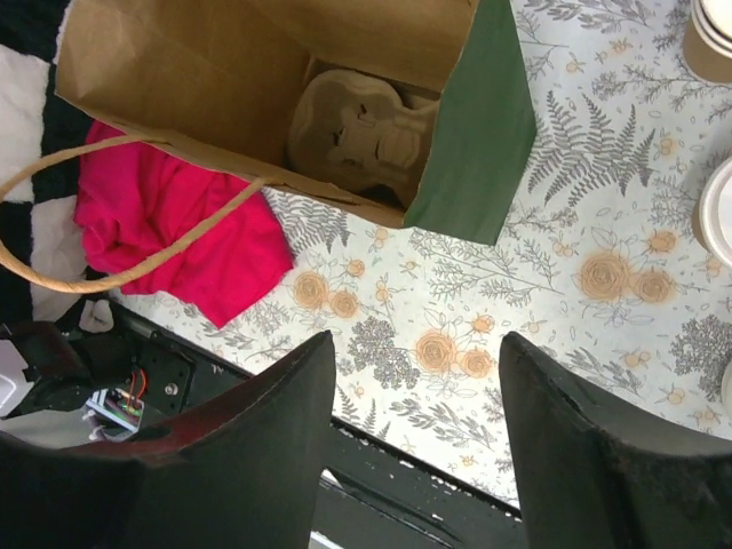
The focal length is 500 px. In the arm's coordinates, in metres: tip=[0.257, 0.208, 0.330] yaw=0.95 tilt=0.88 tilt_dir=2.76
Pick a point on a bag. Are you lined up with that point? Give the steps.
Bag: pixel (190, 71)
Going straight down, the gripper lands at: (519, 288)
Offset right in the picture ≈ -0.193 m
Offset up in the picture ≈ 0.152 m
Picture right, in the arm's axes = (cos(yaw), sin(yaw)) = (cos(0.95), sin(0.95)) = (0.582, 0.813)
Picture up, in the arm's axes = (-sin(yaw), cos(yaw)) = (-0.813, 0.582)
Move = offset right × picture right + offset up × picture up = -0.193 × (0.582, 0.813) + 0.152 × (-0.813, 0.582) = (-0.236, -0.068) m
Target = tip + move = (0.257, 0.208) + (-0.236, -0.068) = (0.021, 0.140) m
Distance to move = √((-0.236)² + (-0.068)²) = 0.246 m
Lined up (within 0.02 m)? 0.246 ≥ 0.02, so no
